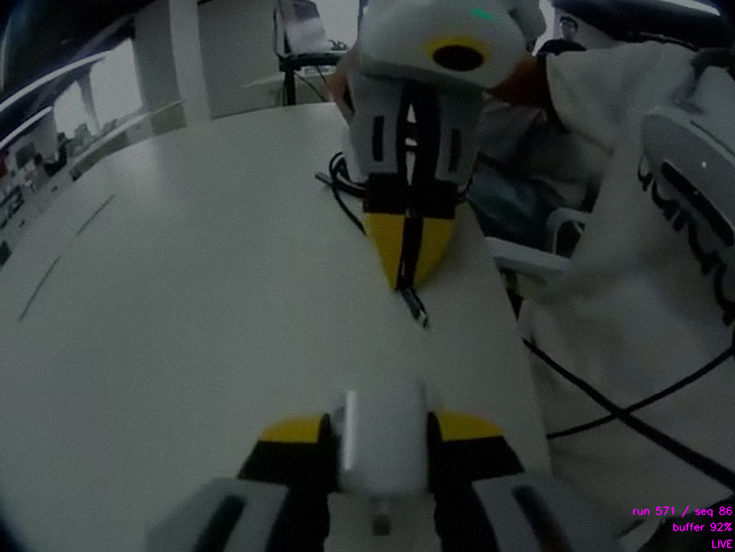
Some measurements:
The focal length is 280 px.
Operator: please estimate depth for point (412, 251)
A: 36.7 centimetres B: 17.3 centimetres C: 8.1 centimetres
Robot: B: 17.3 centimetres
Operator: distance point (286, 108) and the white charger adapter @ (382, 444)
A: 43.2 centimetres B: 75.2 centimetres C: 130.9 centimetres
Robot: B: 75.2 centimetres
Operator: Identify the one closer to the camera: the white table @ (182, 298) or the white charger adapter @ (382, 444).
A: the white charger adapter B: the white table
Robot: A: the white charger adapter
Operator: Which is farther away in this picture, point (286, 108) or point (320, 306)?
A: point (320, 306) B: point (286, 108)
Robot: B: point (286, 108)
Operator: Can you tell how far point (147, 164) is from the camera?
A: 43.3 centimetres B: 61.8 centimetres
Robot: A: 43.3 centimetres
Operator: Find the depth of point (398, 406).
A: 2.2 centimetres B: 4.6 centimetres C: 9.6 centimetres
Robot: C: 9.6 centimetres
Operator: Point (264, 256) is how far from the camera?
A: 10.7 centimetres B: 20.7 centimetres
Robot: B: 20.7 centimetres
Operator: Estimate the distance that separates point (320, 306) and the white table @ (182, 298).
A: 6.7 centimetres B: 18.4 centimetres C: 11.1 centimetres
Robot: C: 11.1 centimetres
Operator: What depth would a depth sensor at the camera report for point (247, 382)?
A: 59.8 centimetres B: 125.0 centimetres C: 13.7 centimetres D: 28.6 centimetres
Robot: C: 13.7 centimetres
